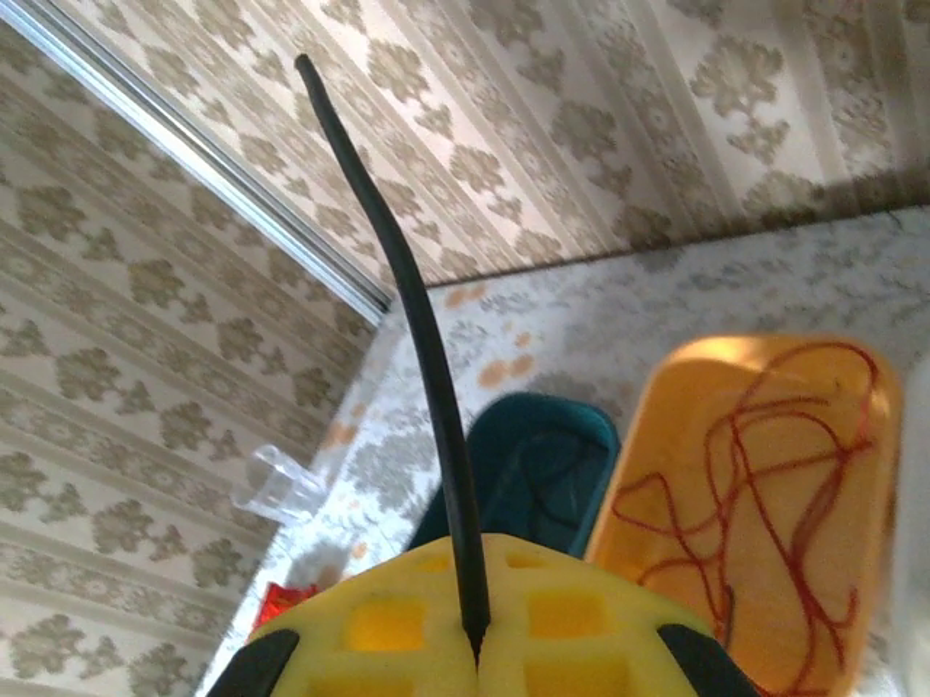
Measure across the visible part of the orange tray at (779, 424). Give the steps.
Physical span ≈ 16.3 cm
Edge pixels: (613, 475), (882, 533)
Span in the image = √((882 - 613)² + (533 - 475)²) = 275 px
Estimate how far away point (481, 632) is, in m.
0.063
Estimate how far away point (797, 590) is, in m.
0.361
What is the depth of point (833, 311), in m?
0.455
